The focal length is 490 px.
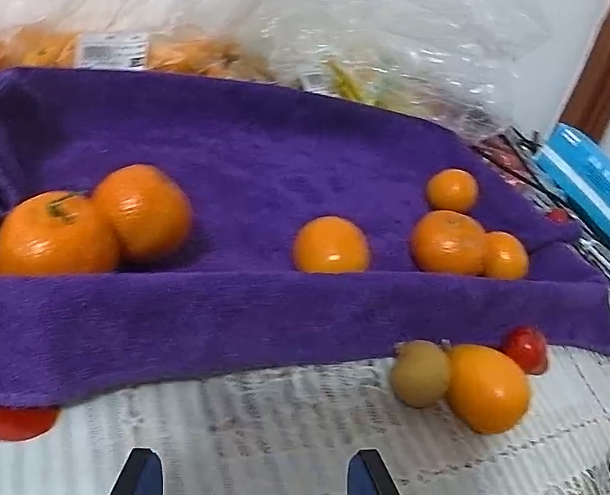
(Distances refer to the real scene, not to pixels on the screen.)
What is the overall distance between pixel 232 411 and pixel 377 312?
0.066 meters

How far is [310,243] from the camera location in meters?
0.202

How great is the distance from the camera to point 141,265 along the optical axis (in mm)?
188

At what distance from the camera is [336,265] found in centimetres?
19.7

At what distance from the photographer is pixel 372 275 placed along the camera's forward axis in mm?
176

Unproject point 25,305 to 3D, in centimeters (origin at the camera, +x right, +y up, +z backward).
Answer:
(-7.7, -1.4, -11.8)

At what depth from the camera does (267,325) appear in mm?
160

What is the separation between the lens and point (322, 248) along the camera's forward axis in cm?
19.9

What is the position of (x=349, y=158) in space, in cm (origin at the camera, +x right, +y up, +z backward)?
(3.3, 6.6, -35.5)

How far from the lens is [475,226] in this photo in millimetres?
251

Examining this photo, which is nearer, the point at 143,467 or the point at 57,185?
the point at 143,467

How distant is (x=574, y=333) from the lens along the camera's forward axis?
261 millimetres

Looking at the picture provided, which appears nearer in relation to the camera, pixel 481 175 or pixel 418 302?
pixel 418 302

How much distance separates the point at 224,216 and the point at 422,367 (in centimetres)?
12.1

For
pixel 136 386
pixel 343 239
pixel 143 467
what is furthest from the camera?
pixel 343 239

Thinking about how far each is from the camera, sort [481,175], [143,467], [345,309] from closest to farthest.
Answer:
[143,467] < [345,309] < [481,175]

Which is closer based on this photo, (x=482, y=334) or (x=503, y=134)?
(x=482, y=334)

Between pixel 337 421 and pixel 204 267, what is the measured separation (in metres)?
0.085

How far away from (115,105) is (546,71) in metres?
0.620

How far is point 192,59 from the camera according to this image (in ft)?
1.148

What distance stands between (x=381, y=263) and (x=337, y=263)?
0.059 m

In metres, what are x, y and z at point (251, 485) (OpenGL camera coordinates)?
(-0.016, -0.072, -0.134)

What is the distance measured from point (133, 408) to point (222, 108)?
22.8 centimetres
